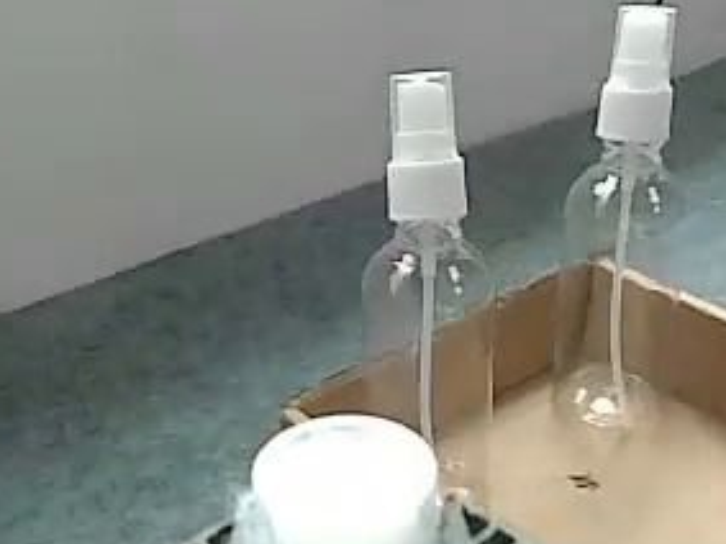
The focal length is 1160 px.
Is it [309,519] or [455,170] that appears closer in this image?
[309,519]

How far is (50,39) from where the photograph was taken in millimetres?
482

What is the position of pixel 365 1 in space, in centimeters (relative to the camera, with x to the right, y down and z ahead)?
(0.1, -13.2, 57.9)

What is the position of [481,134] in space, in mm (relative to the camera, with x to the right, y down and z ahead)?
(66, -77, 660)

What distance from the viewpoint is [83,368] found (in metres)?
0.462

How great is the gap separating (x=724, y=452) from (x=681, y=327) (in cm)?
5.1

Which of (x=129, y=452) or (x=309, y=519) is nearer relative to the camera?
(x=309, y=519)

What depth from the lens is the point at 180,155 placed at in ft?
1.769

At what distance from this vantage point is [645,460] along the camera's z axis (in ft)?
1.308

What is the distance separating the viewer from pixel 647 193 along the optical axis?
15.29 inches

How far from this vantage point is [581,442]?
41.0 centimetres

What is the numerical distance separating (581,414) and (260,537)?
0.318 metres

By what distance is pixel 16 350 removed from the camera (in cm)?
47.4

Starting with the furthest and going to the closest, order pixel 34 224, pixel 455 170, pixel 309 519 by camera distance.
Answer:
pixel 34 224
pixel 455 170
pixel 309 519

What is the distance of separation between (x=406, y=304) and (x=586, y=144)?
12.77 inches

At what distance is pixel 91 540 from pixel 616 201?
20.7 cm

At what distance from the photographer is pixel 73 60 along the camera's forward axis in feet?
1.613

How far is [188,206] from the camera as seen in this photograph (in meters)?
0.552

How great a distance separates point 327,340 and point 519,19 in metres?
0.259

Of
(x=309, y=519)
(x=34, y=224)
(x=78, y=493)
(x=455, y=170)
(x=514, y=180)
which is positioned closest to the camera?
(x=309, y=519)

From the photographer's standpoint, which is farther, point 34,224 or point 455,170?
point 34,224

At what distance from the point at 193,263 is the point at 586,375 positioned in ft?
0.665

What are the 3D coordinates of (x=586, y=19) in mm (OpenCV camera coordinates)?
(128, -145, 683)
